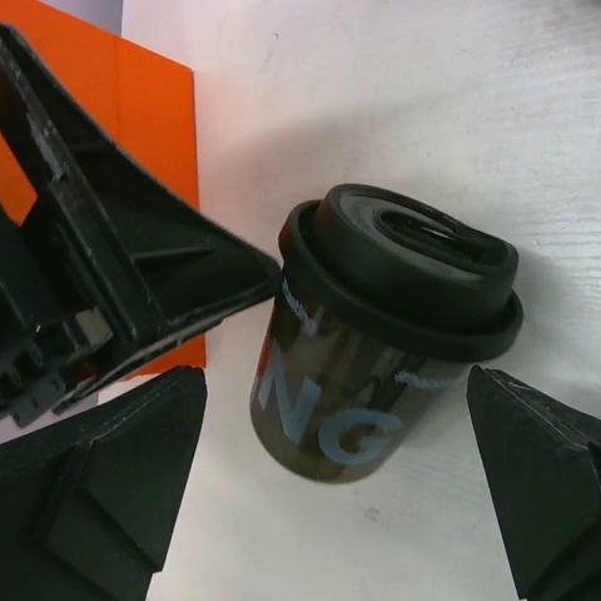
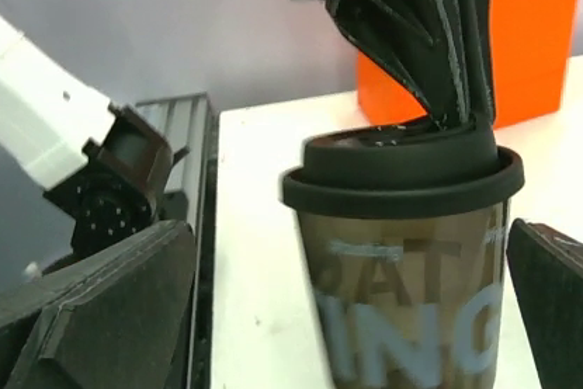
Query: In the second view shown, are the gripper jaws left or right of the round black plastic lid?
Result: left
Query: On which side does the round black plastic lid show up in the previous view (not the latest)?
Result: right
